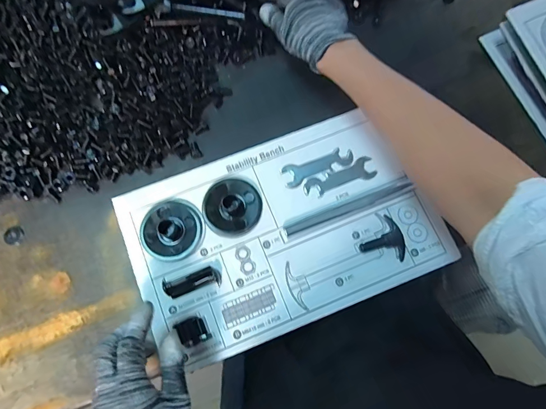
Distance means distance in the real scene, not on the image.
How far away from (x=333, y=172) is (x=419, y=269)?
157 millimetres

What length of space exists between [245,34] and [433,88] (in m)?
0.275

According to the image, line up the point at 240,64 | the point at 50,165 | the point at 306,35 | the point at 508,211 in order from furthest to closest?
the point at 240,64 > the point at 50,165 > the point at 306,35 > the point at 508,211

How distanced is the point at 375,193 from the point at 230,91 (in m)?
0.236

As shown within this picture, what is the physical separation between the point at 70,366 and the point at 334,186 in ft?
1.224

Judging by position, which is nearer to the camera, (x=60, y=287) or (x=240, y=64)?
(x=60, y=287)

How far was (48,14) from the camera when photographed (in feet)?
1.480

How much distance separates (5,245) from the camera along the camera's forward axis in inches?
17.43

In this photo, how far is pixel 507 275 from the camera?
0.928 ft

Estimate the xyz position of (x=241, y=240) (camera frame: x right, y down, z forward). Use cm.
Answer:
(-3.8, 4.4, 44.4)

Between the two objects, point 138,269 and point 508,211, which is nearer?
point 508,211

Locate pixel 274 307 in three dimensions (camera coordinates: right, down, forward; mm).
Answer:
(2, 121, 426)

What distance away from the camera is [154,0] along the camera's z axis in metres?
0.474

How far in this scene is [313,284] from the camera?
0.433m

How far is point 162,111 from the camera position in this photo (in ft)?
1.472

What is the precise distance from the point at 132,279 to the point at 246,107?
266 mm

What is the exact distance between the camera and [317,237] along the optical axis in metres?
0.446

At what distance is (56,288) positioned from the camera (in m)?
0.431

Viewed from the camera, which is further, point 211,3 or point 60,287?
point 211,3

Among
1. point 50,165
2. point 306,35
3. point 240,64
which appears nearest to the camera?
point 306,35

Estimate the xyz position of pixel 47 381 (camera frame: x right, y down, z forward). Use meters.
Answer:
(-0.252, 0.198, 0.406)

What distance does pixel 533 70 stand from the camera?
0.464 meters

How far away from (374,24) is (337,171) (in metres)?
0.233
